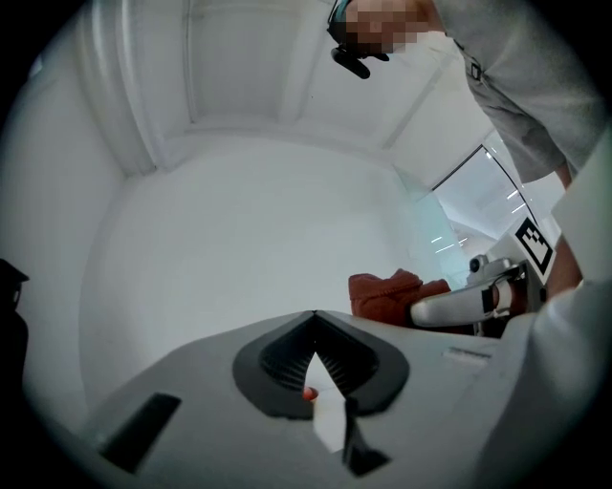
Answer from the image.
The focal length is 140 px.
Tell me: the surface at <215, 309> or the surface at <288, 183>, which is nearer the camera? The surface at <215, 309>
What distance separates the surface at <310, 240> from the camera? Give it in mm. 871 mm
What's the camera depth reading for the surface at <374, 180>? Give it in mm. 1460 mm
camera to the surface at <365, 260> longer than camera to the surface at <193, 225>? Yes
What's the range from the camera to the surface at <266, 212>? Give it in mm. 872 mm
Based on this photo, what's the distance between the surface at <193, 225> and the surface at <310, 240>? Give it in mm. 698 mm
